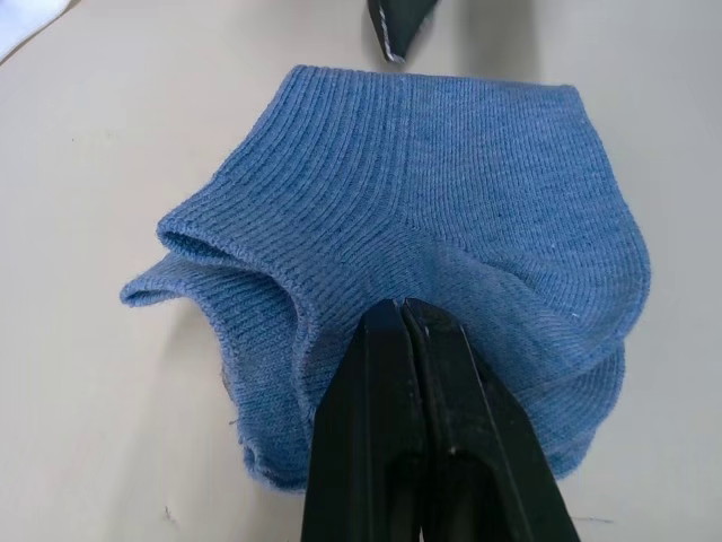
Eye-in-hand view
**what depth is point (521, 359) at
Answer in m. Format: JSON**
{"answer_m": 0.083}

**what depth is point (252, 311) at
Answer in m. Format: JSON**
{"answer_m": 0.088}

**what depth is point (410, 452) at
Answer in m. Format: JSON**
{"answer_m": 0.056}

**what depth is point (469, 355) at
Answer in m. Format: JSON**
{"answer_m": 0.071}

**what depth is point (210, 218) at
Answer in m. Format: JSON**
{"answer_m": 0.085}

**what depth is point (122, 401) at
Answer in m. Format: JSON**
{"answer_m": 0.109}

